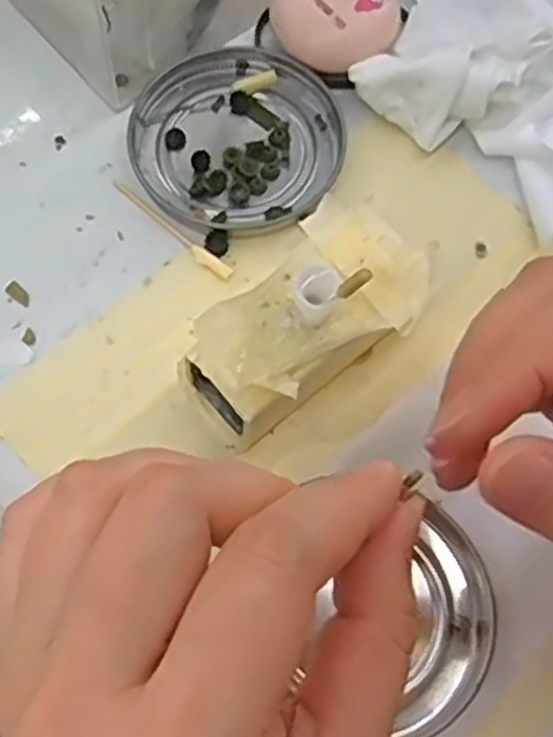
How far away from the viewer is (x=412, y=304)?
24.6 cm

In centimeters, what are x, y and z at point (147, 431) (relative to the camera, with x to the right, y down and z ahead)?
(-4.4, 2.2, 26.2)

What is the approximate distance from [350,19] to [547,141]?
86 mm

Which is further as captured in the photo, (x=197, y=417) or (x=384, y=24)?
(x=384, y=24)

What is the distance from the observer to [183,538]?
0.443 feet

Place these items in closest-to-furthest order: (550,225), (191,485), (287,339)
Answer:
(191,485), (287,339), (550,225)

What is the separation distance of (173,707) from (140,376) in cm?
16.0

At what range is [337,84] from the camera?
0.311m

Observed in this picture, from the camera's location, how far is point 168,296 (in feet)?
0.919

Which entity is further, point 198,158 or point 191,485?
point 198,158

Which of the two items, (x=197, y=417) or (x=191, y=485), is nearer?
(x=191, y=485)

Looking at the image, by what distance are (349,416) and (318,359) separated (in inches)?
1.44

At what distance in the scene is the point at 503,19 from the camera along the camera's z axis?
31.1cm

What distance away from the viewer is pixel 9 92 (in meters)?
0.308

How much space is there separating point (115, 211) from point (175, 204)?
23 millimetres

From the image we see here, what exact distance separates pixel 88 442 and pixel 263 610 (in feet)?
0.475

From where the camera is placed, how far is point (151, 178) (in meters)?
0.297

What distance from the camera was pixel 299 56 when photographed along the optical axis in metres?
0.309

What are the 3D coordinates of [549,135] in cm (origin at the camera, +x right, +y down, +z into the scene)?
(9.9, -8.5, 30.4)

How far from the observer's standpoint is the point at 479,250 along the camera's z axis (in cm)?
29.6

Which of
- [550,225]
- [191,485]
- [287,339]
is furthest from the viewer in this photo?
[550,225]

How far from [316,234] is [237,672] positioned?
163 millimetres

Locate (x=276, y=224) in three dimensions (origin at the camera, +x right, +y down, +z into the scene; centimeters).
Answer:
(-0.1, -5.3, 29.3)
